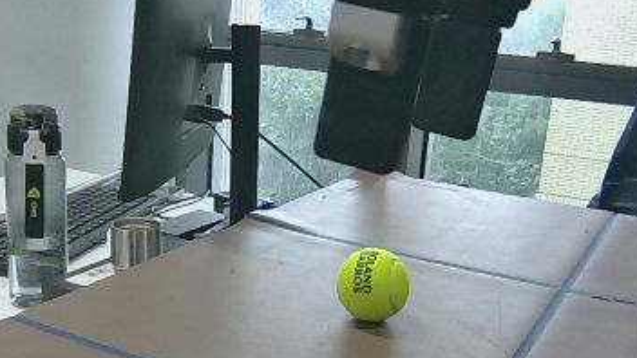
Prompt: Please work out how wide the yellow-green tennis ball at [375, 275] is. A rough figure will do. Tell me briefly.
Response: Around 7 cm across.

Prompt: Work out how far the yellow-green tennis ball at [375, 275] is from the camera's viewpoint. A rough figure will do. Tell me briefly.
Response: It's about 77 cm away.

